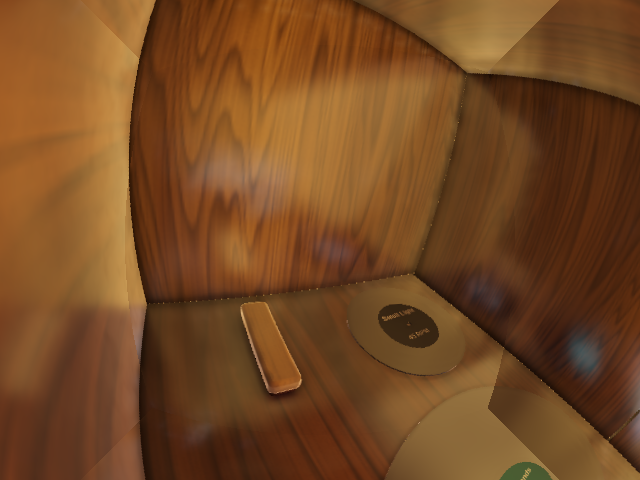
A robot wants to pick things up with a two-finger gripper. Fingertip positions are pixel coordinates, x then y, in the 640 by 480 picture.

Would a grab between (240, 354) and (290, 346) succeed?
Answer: Yes

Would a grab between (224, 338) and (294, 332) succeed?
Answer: Yes

